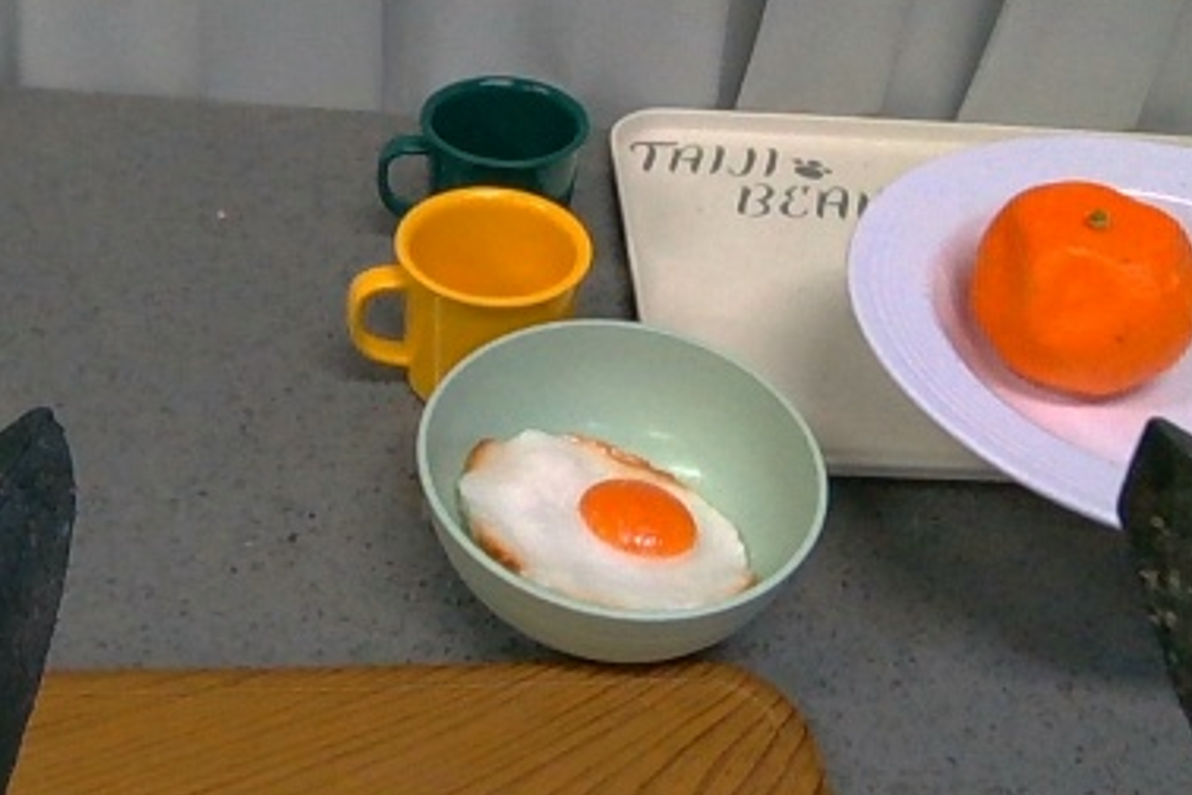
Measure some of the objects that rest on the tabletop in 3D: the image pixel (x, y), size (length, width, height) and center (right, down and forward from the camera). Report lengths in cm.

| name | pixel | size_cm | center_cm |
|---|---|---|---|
| light green bowl | [685, 405] | [13.1, 13.0, 5.5] | [0.6, 4.0, 44.4] |

